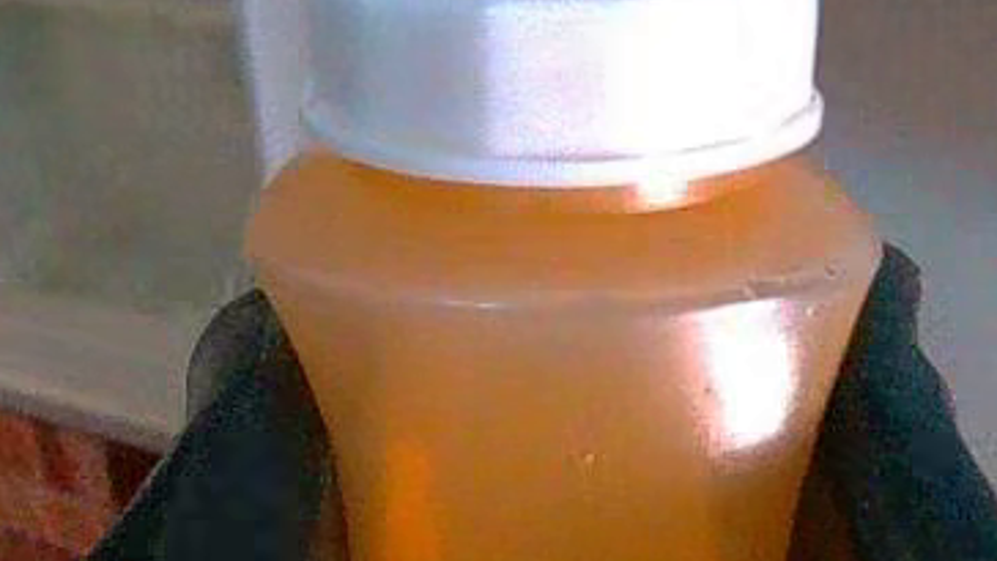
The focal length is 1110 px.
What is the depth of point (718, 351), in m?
0.065
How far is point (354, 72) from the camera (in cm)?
6.7
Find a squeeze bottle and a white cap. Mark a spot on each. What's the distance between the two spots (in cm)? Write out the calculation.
Squeeze bottle: pixel (562, 272), depth: about 6.3 cm
White cap: pixel (623, 61), depth: about 6.1 cm
Difference in the image plane: about 1.2 cm
Depth difference = 6.3 - 6.1 = 0.2 cm
Total distance = sqrt(difference in the image plane^2 + depth difference^2) = sqrt(1.2^2 + 0.2^2) = 1.2 cm
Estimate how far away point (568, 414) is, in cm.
6.5
